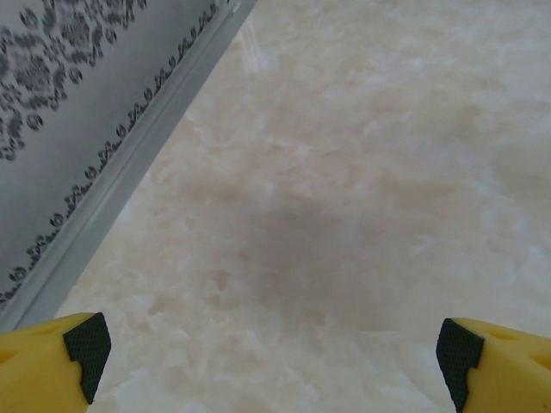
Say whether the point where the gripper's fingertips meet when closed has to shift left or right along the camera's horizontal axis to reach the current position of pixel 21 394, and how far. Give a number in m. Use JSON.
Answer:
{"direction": "left", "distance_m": 0.048}

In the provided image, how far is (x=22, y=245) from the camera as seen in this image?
30.5 cm

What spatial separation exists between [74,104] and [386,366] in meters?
0.341

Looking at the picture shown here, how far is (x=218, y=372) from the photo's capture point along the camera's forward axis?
0.205 m

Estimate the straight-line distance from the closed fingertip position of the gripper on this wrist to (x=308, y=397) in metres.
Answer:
0.122

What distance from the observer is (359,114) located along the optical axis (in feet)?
0.927

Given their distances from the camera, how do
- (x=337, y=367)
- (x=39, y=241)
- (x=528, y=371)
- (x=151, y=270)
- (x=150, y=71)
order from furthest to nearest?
1. (x=150, y=71)
2. (x=39, y=241)
3. (x=151, y=270)
4. (x=337, y=367)
5. (x=528, y=371)

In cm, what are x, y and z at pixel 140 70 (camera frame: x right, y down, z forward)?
(-14.6, -15.7, 38.2)

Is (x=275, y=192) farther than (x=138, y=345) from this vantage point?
Yes

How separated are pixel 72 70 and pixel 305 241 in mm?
267

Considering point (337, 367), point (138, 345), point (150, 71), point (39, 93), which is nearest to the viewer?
point (337, 367)

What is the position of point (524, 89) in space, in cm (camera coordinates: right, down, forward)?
(20.1, -9.4, 26.4)

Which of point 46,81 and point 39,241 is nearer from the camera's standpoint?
point 46,81

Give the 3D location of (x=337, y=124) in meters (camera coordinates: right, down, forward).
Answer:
(0.056, -0.071, 0.282)

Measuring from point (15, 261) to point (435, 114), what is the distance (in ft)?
1.258

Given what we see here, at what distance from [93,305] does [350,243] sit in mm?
188

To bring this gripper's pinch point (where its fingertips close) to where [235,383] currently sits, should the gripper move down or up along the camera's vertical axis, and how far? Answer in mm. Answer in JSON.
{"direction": "down", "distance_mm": 69}

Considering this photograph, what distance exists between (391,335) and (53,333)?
0.176 metres

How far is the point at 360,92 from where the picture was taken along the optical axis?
0.966ft

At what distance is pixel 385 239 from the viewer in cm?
22.6

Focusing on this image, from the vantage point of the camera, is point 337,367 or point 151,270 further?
point 151,270

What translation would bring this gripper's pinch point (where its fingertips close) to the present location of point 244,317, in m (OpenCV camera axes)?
(-0.017, 0.035, 0.125)

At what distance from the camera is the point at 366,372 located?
0.625 feet

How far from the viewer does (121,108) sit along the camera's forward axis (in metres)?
0.371

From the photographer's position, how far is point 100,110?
0.347m

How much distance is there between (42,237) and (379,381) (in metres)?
0.315

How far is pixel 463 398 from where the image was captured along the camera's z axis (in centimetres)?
8.3
